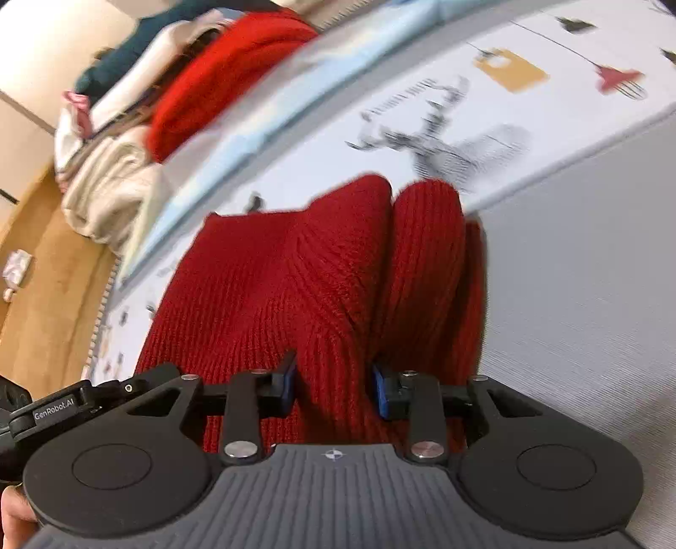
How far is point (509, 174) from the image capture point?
233mm

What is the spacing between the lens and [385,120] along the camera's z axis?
1.254 feet

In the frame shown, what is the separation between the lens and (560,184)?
0.198 meters

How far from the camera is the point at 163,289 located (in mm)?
651

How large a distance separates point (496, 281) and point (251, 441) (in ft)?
0.669

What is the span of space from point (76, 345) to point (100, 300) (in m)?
0.230

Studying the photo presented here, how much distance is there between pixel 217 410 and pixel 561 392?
0.186 m

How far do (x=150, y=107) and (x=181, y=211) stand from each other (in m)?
0.390

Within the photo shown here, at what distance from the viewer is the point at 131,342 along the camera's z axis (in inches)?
27.13

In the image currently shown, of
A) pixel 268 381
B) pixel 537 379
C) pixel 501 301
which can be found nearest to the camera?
pixel 268 381

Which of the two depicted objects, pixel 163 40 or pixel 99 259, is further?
pixel 99 259

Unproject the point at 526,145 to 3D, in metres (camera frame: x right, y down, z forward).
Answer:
(0.175, -0.130, 0.231)

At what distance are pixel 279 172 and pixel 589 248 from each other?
47.1 centimetres

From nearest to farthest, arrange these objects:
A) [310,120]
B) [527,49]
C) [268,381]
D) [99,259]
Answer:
[268,381], [527,49], [310,120], [99,259]

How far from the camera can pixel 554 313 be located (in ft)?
0.567

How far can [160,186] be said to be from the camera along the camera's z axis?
2.612 ft

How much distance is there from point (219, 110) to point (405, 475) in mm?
881

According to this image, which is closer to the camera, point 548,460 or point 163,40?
point 548,460

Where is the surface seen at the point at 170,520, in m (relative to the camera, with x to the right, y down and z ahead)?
(-0.026, 0.037, 0.035)

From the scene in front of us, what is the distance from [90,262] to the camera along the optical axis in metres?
1.061

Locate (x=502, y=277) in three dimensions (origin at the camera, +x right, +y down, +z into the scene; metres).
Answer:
(0.121, -0.007, 0.208)

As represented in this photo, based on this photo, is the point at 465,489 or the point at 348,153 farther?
the point at 348,153

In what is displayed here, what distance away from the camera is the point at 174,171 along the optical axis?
781mm
